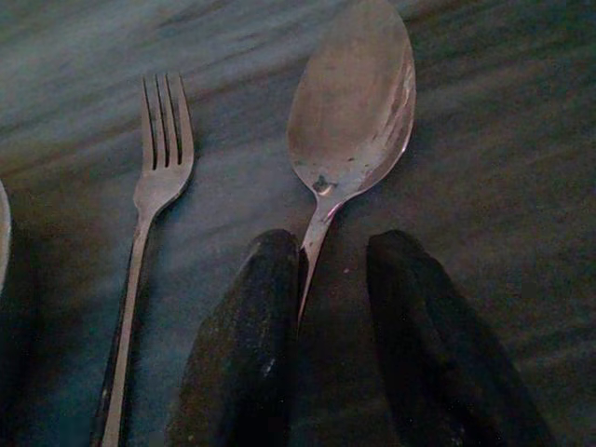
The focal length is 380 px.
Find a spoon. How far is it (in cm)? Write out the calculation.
Position in the image: (354, 101)
Edge pixels: (288, 145), (390, 171)
Size in the image = sqrt((390 - 288)**2 + (171 - 145)**2) = 105 px
Actual size ~ 3.5 cm
Distance = focal length * actual size / size in the image = 380 * 3.5 / 105 = 12.7 cm
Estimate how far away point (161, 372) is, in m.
0.10
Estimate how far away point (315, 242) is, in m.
0.11
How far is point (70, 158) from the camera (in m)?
0.15
